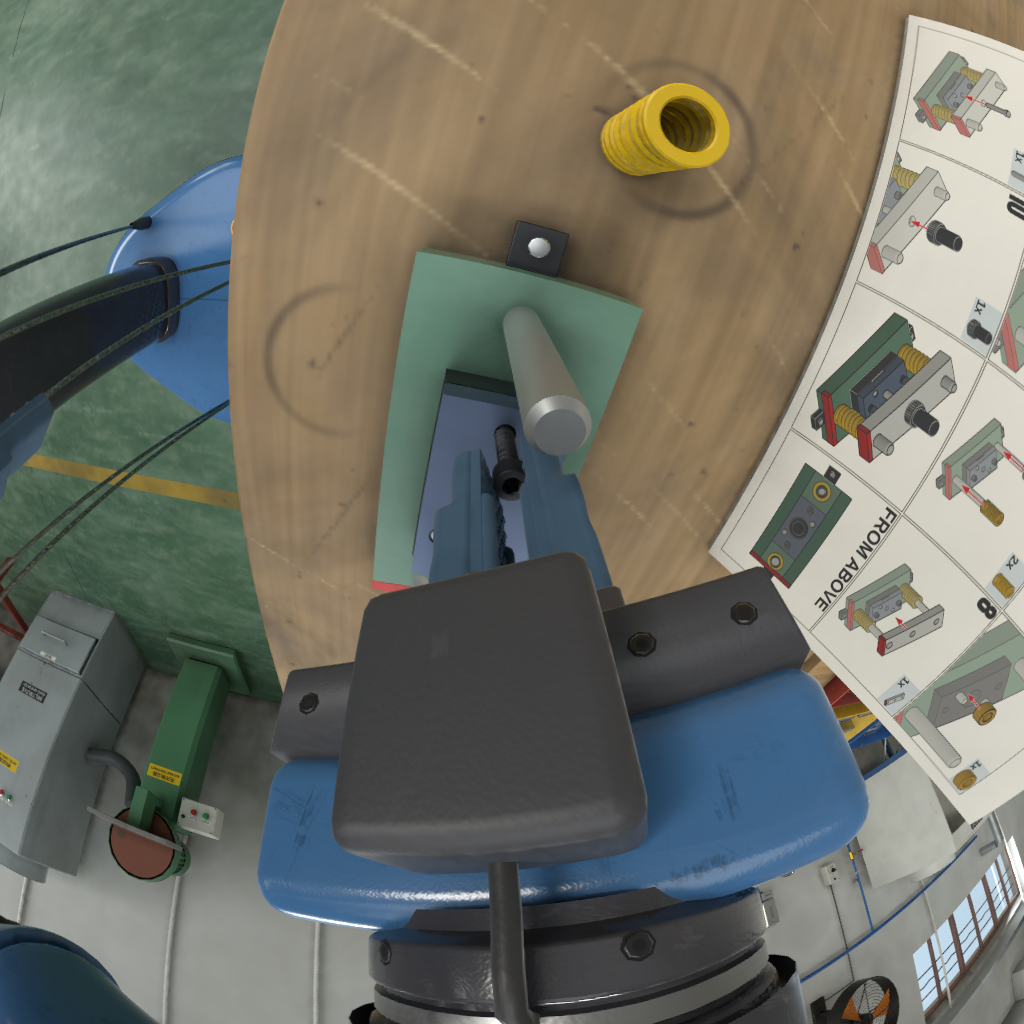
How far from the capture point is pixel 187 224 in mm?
553

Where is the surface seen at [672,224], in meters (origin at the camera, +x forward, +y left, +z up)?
(0.173, -0.077, 0.138)

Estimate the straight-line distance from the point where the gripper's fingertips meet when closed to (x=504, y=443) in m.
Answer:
0.018

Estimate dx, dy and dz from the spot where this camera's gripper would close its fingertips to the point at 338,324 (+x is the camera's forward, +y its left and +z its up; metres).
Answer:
(0.037, 0.085, 0.079)

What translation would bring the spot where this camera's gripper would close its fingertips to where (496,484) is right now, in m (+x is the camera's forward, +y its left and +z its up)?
(-0.006, 0.005, -0.004)

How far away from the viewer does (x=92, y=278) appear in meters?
0.743

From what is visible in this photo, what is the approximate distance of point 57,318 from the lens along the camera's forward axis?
0.345m

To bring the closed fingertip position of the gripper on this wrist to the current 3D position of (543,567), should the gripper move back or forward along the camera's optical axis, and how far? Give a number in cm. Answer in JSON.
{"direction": "back", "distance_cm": 10.3}

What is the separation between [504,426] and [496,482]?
0.127ft

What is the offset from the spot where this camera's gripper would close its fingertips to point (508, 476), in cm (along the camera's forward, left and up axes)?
(-0.7, 0.1, -0.1)

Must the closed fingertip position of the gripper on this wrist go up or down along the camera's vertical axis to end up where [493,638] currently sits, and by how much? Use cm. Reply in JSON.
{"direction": "down", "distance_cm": 2.7}

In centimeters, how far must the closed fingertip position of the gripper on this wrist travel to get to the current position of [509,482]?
0.3

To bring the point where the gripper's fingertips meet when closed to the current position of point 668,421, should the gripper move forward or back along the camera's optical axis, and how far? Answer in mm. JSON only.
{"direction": "forward", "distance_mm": 84}

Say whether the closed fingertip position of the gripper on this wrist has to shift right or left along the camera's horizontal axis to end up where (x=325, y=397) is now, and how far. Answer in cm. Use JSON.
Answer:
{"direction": "left", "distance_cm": 9.9}

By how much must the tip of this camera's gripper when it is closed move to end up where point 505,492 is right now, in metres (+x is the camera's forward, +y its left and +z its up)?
(-0.003, 0.002, -0.007)

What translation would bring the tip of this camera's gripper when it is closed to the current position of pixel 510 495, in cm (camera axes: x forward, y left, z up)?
(-0.2, 0.0, -0.8)

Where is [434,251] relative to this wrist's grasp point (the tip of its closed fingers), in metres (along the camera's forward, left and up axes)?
(0.010, 0.033, 0.099)

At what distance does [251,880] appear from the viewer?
4.265ft
